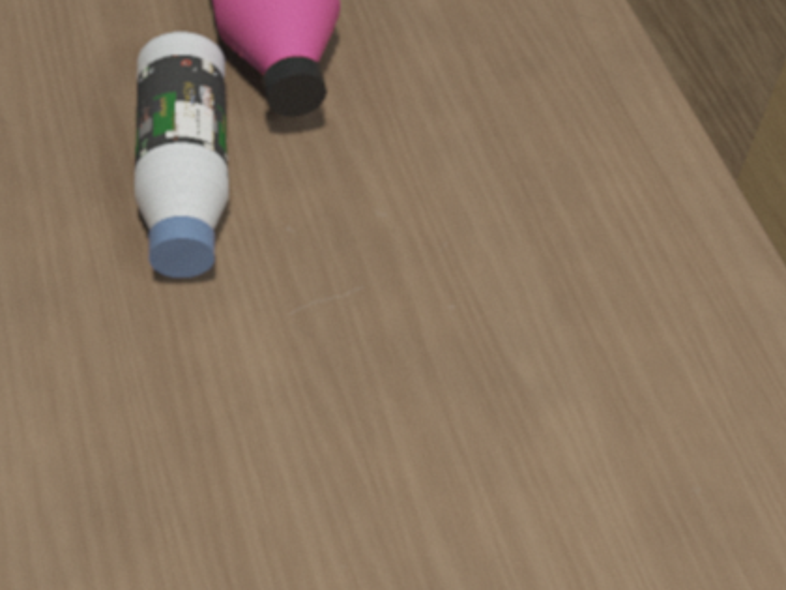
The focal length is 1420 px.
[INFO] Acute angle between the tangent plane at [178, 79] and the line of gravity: 90°
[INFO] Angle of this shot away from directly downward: 36°
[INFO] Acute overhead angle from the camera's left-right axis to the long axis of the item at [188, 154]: 85°
